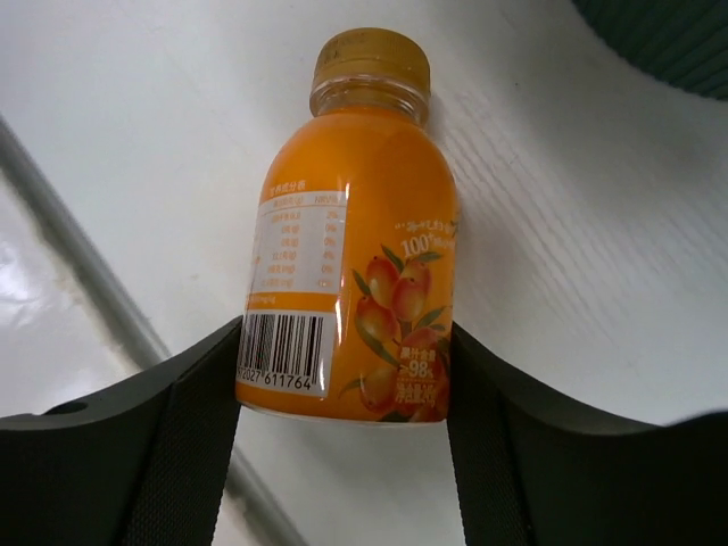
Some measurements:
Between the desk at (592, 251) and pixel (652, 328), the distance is 1.4 in.
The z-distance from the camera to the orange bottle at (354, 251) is 4.4 in.
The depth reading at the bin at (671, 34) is 5.1 in.
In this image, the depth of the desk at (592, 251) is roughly 6.5 in.
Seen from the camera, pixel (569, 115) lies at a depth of 6.4 in.
